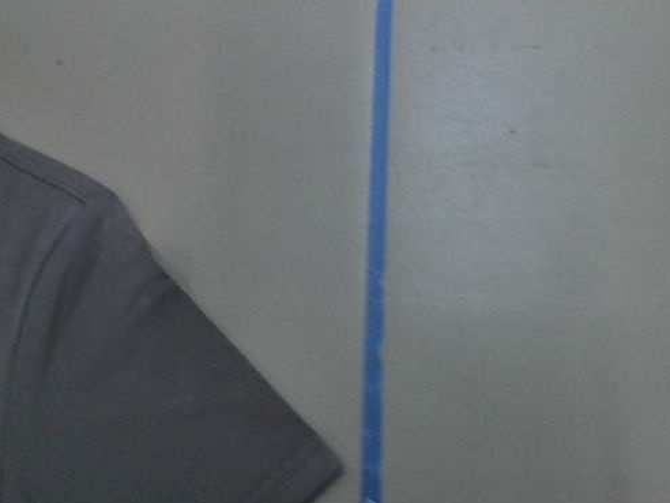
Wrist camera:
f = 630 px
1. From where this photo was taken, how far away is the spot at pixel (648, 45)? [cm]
about 38.1 cm
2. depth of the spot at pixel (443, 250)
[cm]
about 34.6 cm
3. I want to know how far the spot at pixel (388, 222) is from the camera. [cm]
about 35.5 cm
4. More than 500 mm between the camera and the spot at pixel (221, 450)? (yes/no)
no
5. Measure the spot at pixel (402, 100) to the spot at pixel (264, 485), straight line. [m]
about 0.232 m
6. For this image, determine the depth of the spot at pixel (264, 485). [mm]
about 309 mm
